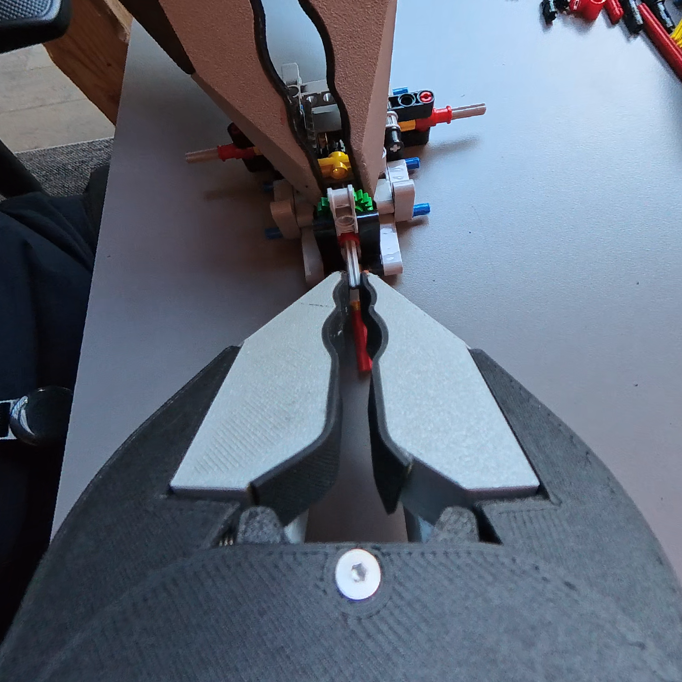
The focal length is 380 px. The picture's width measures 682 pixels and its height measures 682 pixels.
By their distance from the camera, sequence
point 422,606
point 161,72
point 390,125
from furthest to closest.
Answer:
point 161,72 → point 390,125 → point 422,606

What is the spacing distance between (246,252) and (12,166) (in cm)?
41.8

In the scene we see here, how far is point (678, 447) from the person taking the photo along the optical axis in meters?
0.13

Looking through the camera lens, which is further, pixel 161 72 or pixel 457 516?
pixel 161 72

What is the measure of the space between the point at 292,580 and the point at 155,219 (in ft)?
0.60

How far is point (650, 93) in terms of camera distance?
0.521 feet

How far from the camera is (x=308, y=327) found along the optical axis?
10.3cm

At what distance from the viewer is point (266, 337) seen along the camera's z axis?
0.330 feet

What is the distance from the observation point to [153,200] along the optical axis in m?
0.19

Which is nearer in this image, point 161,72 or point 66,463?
point 66,463

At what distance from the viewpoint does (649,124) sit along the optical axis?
15.6 centimetres

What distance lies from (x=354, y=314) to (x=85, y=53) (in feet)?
3.34

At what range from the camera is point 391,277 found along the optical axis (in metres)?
0.16

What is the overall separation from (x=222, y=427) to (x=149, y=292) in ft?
0.42

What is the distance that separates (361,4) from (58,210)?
1.132ft

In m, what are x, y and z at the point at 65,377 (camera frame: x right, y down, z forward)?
(-0.161, 0.020, 0.234)

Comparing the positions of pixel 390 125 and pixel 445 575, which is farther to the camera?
pixel 390 125

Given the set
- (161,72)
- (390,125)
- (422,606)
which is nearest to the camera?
(422,606)

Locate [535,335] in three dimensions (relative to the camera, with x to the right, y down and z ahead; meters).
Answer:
(0.076, -0.003, 0.146)

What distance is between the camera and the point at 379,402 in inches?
3.22

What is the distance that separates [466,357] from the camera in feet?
0.30

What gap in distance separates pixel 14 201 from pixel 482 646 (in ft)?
1.52

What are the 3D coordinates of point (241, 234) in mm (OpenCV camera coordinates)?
(-46, -51, 177)
